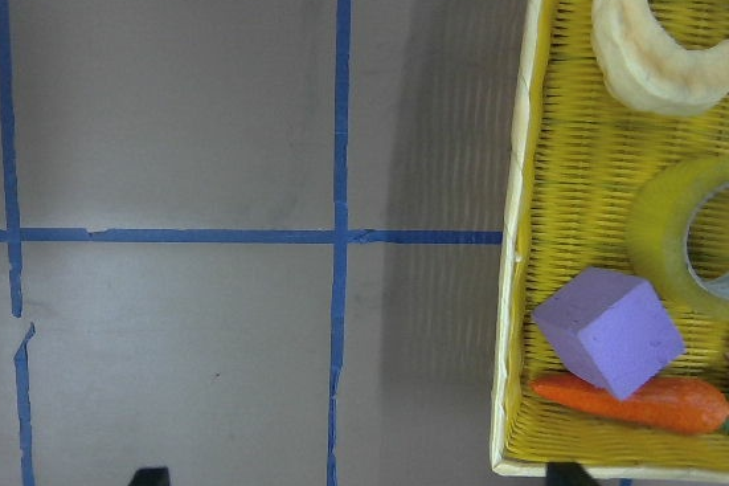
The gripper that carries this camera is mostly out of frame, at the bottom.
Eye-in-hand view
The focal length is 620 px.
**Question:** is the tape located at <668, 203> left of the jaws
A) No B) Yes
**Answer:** A

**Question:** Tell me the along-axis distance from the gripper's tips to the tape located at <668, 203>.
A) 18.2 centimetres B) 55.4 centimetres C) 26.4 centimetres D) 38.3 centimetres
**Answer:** C

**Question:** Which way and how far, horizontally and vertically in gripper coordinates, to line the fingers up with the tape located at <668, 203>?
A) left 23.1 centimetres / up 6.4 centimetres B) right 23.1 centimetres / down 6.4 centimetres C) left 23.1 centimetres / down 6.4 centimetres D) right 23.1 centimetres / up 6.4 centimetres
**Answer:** D

